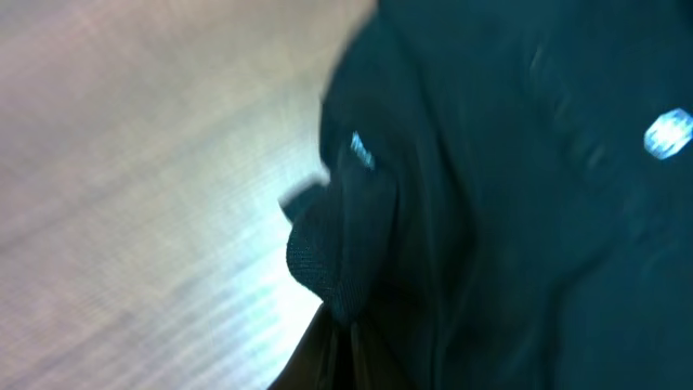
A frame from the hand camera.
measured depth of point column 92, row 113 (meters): 0.261
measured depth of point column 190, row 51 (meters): 0.263
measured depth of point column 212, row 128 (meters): 0.252
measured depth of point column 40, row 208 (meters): 0.253
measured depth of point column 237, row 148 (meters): 0.248
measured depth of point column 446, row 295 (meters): 0.206
